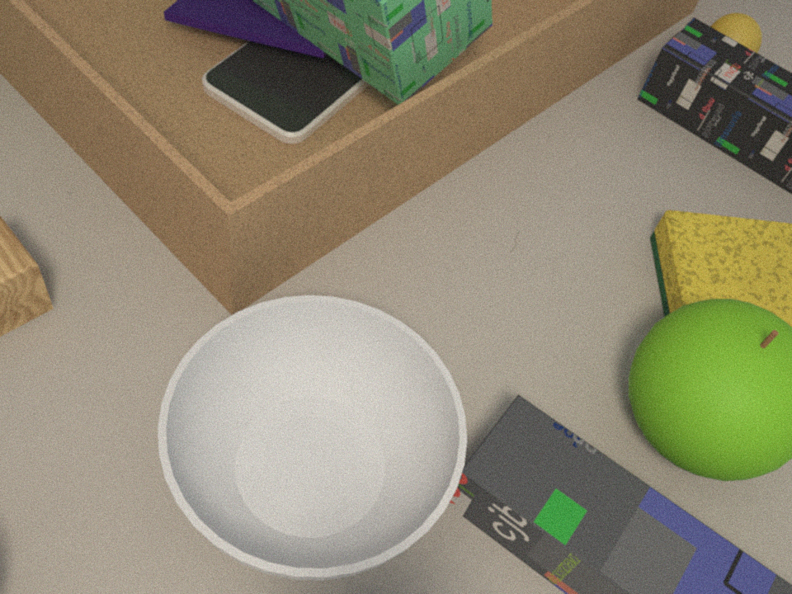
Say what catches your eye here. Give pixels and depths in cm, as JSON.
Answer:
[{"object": "bowl", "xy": [312, 437], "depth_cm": 37.1}]

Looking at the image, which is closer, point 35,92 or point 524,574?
point 524,574

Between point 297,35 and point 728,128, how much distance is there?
25.7 centimetres

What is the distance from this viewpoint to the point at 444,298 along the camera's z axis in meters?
0.427

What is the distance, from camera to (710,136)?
514 mm

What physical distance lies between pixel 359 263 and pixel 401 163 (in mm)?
55

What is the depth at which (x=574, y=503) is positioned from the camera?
0.335 metres

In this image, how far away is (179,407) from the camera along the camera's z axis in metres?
0.336

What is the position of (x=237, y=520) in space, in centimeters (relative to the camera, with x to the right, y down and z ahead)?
(-6.3, 8.9, 33.8)

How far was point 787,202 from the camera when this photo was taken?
0.499 m

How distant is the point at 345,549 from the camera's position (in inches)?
13.23

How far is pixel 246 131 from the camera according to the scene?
0.469 m

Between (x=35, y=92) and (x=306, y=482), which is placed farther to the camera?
(x=35, y=92)

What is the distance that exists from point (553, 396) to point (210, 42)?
0.290 meters

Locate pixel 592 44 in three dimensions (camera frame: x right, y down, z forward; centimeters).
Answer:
(11.6, -14.8, 50.1)

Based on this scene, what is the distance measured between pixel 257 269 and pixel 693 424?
0.201 meters

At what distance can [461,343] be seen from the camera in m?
0.413

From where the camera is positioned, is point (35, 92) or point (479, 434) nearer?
point (479, 434)
